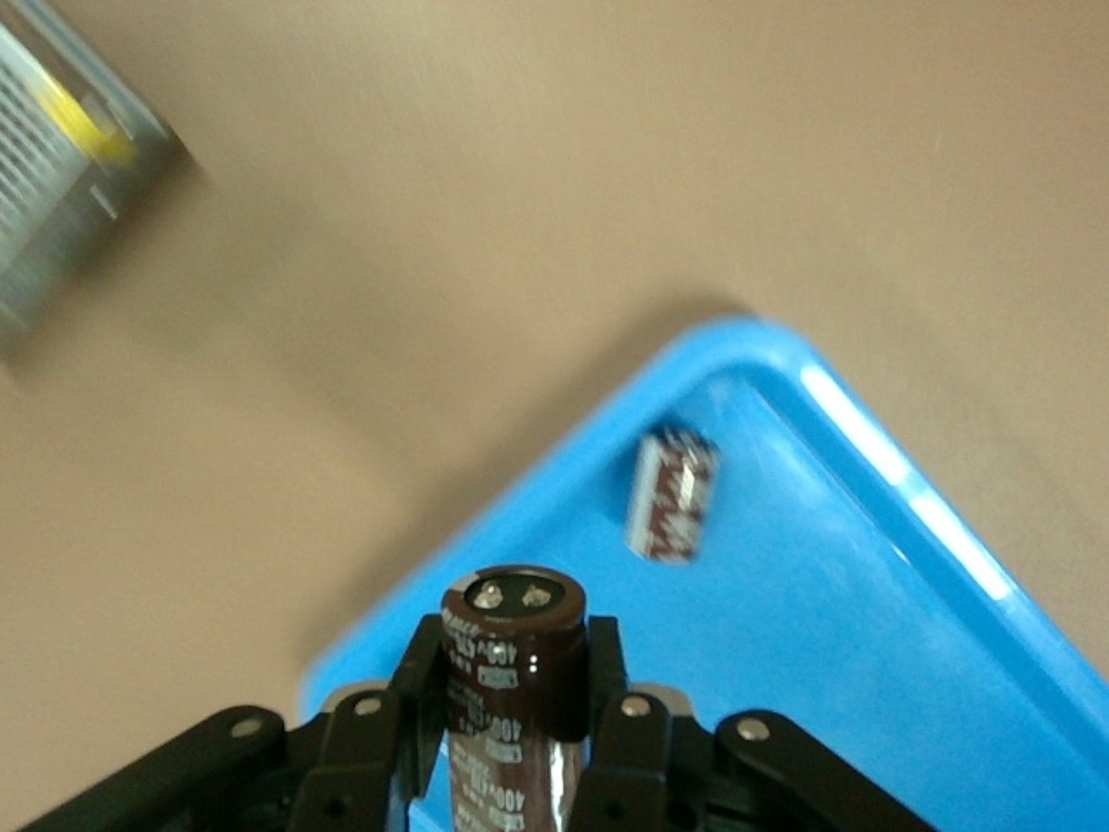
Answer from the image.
The estimated width of the capacitor at (680, 460) is 0.029 m.
Physically, the capacitor at (680, 460) is about 0.051 m in length.
Seen from the camera, the capacitor at (680, 460) lies at a depth of 0.248 m.
